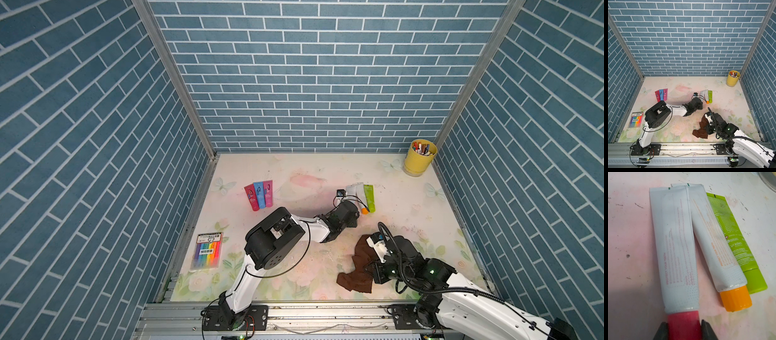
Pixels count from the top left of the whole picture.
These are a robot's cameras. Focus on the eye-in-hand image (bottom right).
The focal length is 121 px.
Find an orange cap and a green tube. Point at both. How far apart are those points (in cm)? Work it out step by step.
Orange cap: at (736, 299), depth ≈ 11.6 cm
Green tube: at (736, 244), depth ≈ 15.1 cm
Gap across the image ≈ 5.3 cm
Depth gap = 15.1 − 11.6 = 3.5 cm
Total distance = √(gap across the image² + depth gap²) = √(5.3² + 3.5²) = 6.4 cm
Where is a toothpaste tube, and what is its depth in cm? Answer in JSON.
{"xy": [676, 251], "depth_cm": 11.2}
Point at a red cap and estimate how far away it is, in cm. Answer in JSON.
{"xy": [682, 328], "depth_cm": 8.4}
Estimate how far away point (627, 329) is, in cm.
9.4
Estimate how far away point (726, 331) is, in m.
0.123
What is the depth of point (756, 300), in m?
0.155
